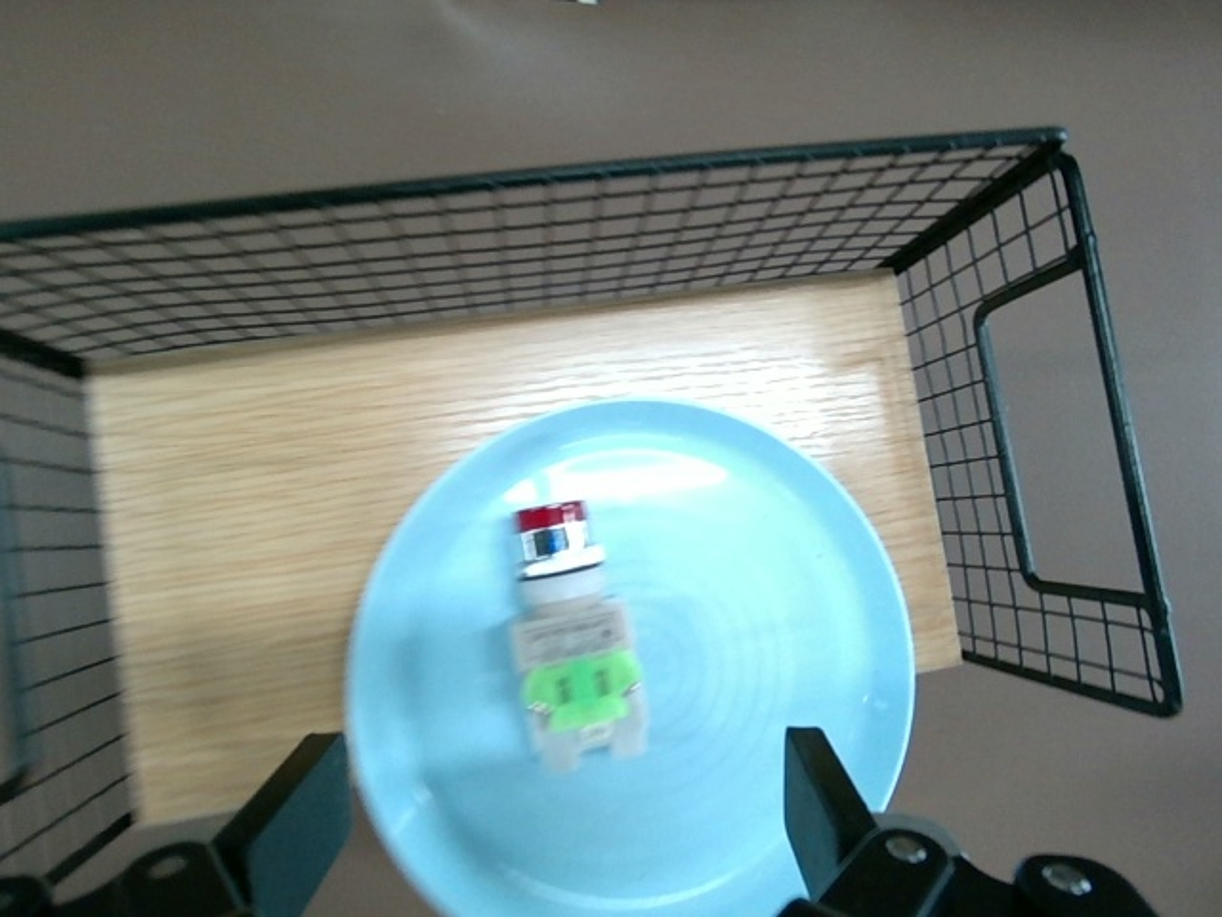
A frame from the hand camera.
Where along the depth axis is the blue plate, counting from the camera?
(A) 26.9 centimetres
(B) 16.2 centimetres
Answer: A
